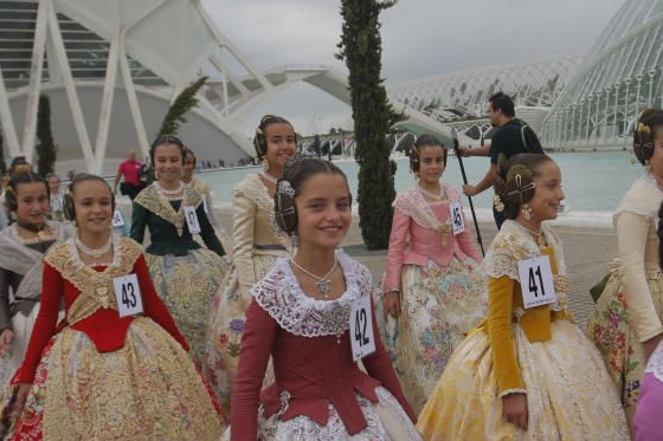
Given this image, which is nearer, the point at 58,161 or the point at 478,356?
the point at 478,356

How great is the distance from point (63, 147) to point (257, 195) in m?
59.2

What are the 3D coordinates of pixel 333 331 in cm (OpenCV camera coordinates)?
(1, 39, 241)

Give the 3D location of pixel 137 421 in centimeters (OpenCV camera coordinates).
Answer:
(-93, 98, 345)

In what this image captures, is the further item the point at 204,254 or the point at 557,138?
the point at 557,138

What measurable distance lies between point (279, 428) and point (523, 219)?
5.04 feet

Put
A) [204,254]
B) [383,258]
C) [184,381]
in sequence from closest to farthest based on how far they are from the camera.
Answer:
[184,381] → [204,254] → [383,258]

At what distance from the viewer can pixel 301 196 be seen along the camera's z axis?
2432 mm

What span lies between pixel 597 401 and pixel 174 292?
11.8 ft

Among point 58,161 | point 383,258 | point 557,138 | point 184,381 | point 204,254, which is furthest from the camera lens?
point 58,161

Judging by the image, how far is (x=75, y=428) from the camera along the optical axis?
11.2ft

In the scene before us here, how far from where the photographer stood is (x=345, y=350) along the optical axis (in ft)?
8.14

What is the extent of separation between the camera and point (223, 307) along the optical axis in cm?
486

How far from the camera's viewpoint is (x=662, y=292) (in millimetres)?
3150

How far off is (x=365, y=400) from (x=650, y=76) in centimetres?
3104

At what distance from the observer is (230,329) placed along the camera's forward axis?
485 cm

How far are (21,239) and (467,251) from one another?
2992mm

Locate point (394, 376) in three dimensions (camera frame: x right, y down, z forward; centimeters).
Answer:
(25, 62, 269)

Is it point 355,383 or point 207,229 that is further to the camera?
point 207,229

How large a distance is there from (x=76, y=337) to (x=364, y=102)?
1072cm

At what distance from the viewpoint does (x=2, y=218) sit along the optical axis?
6.84m

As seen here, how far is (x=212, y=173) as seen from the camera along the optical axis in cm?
6077

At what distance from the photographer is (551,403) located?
2762 mm
